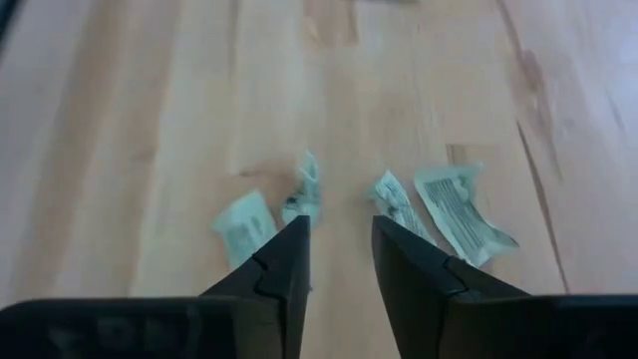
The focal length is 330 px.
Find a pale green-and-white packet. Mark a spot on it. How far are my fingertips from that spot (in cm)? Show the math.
Where the fingertips would meet: at (349, 234), depth ~ 10.9 cm
Pale green-and-white packet: at (479, 240), depth ~ 16.2 cm
Forward = object depth - fingertip depth = 16.2 - 10.9 = 5.3 cm
Right of the fingertips ~ 7.0 cm
Down from the fingertips ~ 1.3 cm
Total distance = sqrt(forward**2 + right**2 + down**2) = sqrt(5.3**2 + 7.0**2 + 1.3**2) = 8.9 cm
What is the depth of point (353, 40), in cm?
22.2
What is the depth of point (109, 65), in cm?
23.4
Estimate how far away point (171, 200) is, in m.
0.189
